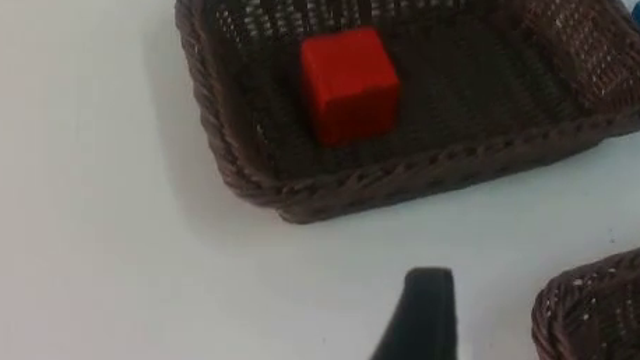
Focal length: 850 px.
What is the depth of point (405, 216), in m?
0.542
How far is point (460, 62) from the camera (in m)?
0.614
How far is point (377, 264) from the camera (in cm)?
51.8
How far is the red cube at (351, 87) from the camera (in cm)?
54.8
